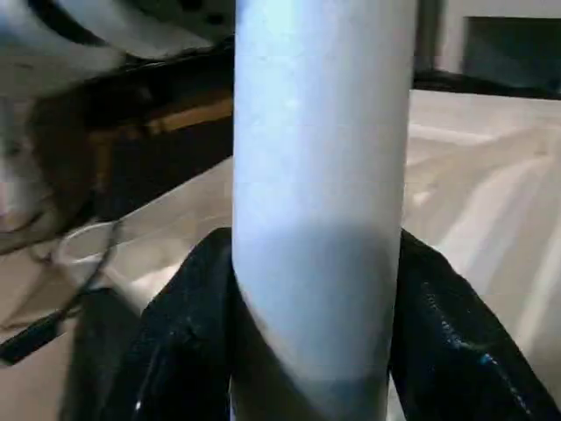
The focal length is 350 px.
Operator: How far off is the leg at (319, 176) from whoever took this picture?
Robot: The leg at (319, 176) appears at a camera distance of 67 millimetres.
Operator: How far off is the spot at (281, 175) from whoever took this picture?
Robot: The spot at (281, 175) appears at a camera distance of 69 millimetres.
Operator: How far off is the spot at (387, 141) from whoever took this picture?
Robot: The spot at (387, 141) appears at a camera distance of 68 millimetres.
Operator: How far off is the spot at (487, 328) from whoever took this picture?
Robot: The spot at (487, 328) appears at a camera distance of 63 millimetres.
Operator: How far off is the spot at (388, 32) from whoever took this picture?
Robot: The spot at (388, 32) appears at a camera distance of 65 millimetres.
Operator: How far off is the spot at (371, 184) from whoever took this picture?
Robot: The spot at (371, 184) appears at a camera distance of 68 millimetres.
